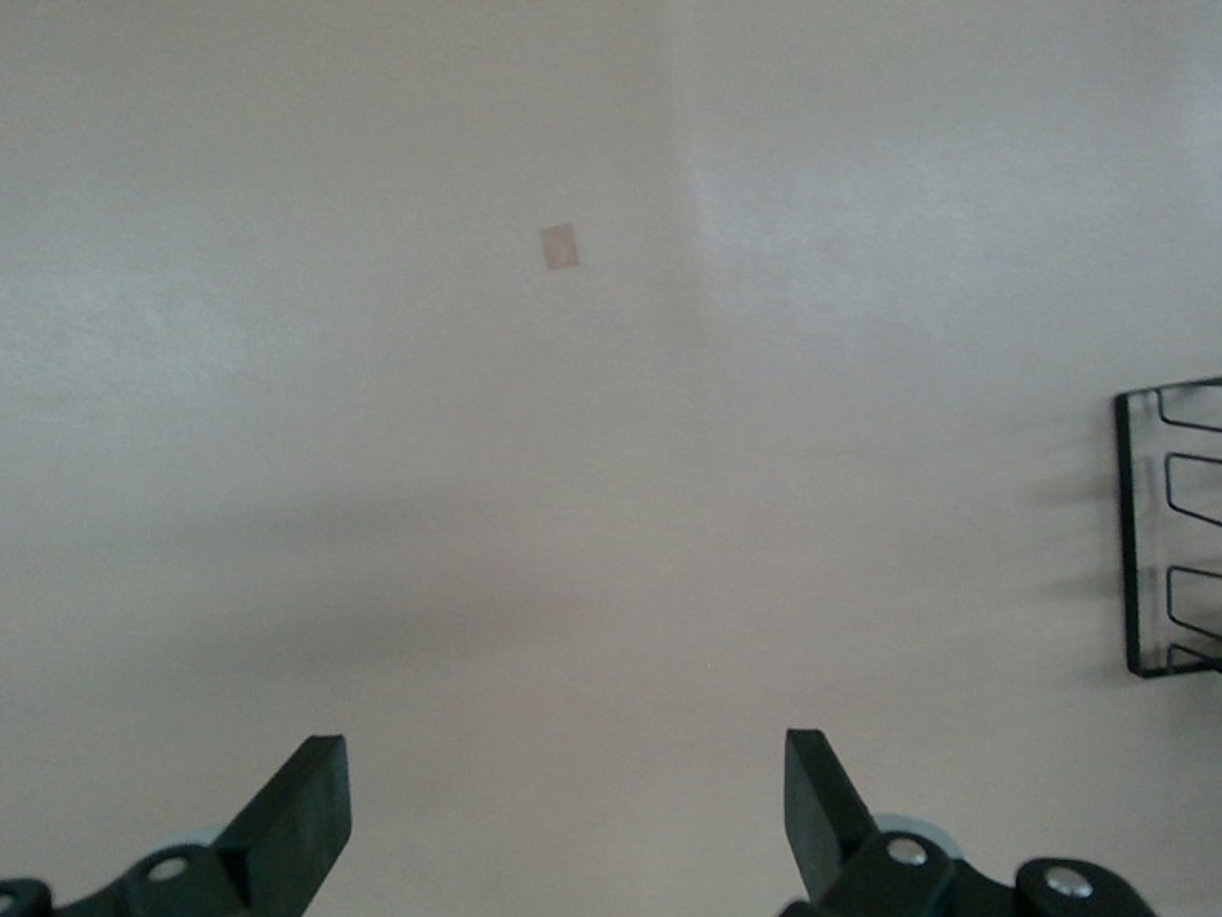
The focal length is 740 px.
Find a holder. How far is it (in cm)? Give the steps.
Position in the image: (1146, 535)
Endpoints: (1167, 384), (1167, 675)
Span in the image = 675 - 384 = 291 px
Physical span: about 23.0 cm
Depth = focal length * physical span / span in the image = 740 * 23.0 / 291 = 58.5 cm
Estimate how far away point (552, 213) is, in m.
0.526
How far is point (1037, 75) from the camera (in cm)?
52.1
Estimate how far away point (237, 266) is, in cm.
52.7
